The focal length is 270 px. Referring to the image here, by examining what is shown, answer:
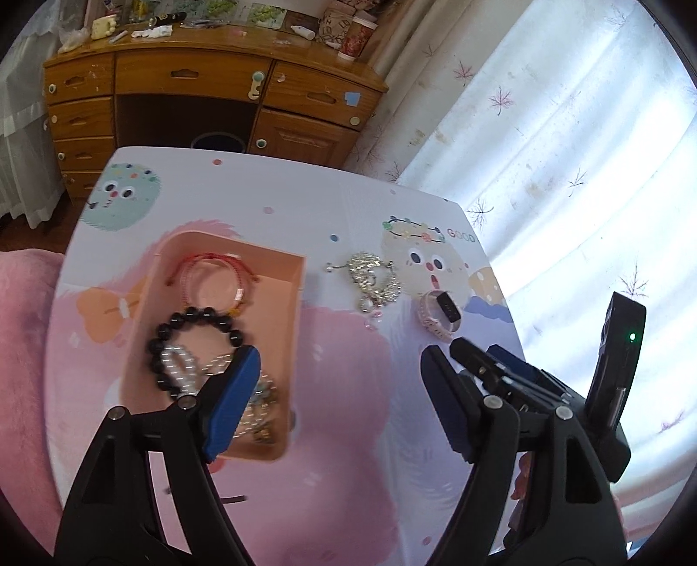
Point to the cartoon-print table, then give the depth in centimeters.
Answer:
(340, 436), 21.6 centimeters

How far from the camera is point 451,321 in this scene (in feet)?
1.128

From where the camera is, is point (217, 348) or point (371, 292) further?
point (371, 292)

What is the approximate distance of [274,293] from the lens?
0.262 m

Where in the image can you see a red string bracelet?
(214, 279)

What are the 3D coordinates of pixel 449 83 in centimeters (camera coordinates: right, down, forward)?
(25.1, -44.2, 47.3)

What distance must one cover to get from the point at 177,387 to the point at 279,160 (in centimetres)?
33.8

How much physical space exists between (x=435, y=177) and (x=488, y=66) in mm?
293

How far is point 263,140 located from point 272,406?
0.798m

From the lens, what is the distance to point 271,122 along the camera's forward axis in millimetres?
706

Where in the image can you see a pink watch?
[438,311]

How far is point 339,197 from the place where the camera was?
385 millimetres

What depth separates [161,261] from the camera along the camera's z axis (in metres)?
0.189

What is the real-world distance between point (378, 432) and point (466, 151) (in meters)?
0.553

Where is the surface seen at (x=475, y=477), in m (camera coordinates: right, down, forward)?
(0.031, 0.048, 0.043)

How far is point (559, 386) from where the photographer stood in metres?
0.156

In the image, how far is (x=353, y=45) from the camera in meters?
0.667

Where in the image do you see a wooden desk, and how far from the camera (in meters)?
[196, 83], 0.527 meters

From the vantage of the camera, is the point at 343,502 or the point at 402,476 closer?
the point at 343,502

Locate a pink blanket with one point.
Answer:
[22, 348]

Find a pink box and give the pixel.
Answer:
(291, 279)

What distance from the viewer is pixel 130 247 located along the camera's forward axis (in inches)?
8.48
